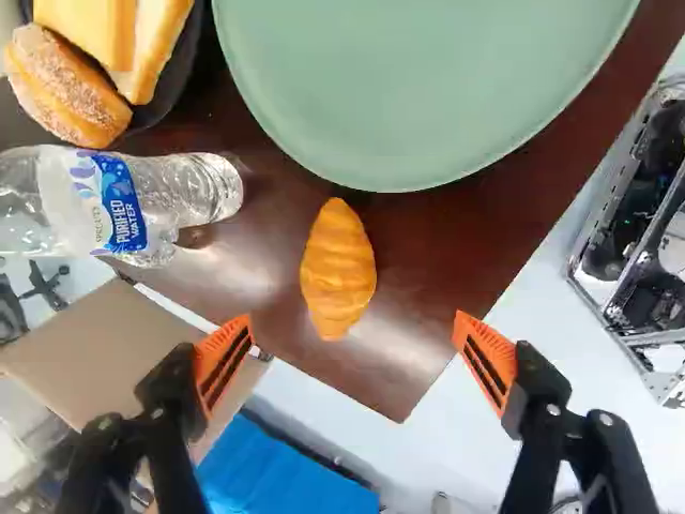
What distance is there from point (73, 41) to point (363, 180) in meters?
0.279

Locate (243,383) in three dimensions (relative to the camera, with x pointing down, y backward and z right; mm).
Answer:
(261, -562, -240)

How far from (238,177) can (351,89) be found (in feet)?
0.441

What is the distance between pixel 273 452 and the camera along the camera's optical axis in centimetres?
157.0

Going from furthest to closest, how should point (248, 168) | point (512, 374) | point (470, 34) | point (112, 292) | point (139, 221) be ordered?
1. point (112, 292)
2. point (248, 168)
3. point (139, 221)
4. point (470, 34)
5. point (512, 374)

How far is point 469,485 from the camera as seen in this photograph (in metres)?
1.408

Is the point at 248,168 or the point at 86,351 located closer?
the point at 248,168

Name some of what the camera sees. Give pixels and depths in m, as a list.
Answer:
- plate (428,95): 0.166 m
- croissant (337,271): 0.207 m

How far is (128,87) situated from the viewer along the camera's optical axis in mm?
223

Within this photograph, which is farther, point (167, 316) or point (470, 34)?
point (167, 316)

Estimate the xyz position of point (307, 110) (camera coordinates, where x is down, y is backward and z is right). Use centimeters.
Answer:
(-11.6, -19.0, -3.3)

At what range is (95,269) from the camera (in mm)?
1777

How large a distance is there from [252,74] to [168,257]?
223mm

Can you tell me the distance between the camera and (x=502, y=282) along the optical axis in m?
0.206

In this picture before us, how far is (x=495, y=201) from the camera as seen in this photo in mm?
185

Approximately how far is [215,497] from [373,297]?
5.678ft

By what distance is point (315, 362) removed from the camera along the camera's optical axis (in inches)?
12.40

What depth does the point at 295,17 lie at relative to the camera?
171mm
